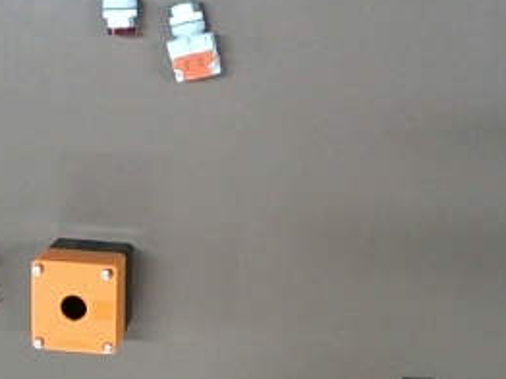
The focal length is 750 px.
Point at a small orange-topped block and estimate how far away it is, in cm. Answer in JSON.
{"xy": [80, 275], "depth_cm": 60.8}
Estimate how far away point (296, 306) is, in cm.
65.9
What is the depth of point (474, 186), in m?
0.629
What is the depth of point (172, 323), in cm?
67.2
